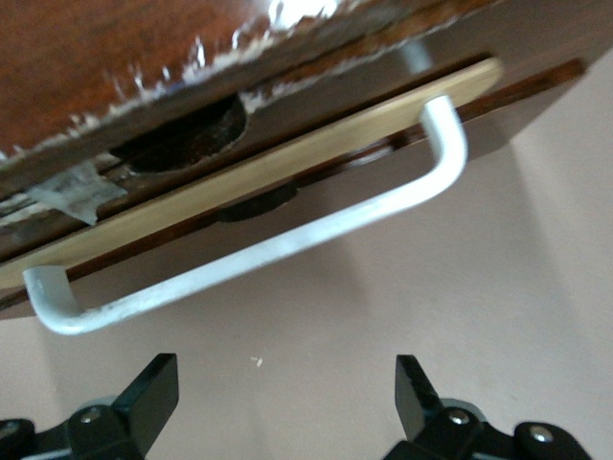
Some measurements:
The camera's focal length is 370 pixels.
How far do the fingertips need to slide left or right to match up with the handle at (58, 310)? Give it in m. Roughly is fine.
left by 0.08 metres

